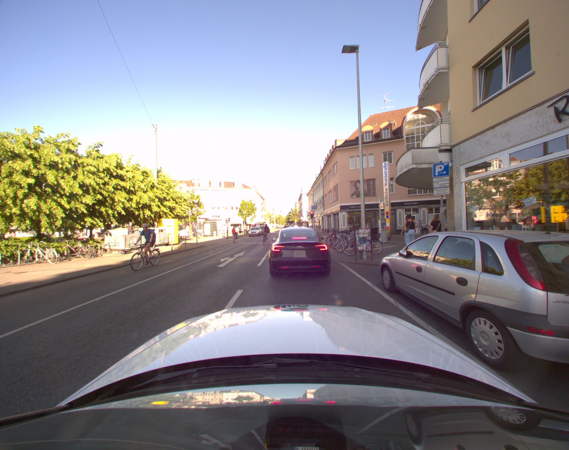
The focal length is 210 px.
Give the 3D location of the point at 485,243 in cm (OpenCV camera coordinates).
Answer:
(231, 23, 250)

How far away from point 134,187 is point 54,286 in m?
11.6

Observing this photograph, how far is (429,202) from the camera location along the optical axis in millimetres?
23831

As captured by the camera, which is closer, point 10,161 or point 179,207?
point 10,161

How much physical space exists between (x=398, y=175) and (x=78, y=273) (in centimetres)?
1405

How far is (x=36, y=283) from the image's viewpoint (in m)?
6.71

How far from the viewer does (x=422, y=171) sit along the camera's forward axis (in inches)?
376

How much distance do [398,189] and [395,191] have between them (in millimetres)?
437

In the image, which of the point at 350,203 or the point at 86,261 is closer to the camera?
the point at 86,261

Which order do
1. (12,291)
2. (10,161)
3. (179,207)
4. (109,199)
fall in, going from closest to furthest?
(12,291) < (10,161) < (109,199) < (179,207)

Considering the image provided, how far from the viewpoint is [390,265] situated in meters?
4.63

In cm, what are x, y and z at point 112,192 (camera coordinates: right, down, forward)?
(-1164, -205, 1406)

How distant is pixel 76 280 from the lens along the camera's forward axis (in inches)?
282

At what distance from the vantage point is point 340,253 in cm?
1081

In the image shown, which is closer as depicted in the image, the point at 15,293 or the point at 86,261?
the point at 15,293

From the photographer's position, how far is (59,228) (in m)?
11.5

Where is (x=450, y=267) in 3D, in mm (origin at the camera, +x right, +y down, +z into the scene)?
(2165, 580, 2845)

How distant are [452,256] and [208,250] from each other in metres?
14.5

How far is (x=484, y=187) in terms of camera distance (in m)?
8.23

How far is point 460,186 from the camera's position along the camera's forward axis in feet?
27.0

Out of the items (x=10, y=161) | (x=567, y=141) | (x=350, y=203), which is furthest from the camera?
(x=350, y=203)

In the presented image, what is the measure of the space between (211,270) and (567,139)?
34.0 ft

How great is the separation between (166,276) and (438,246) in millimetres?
7435
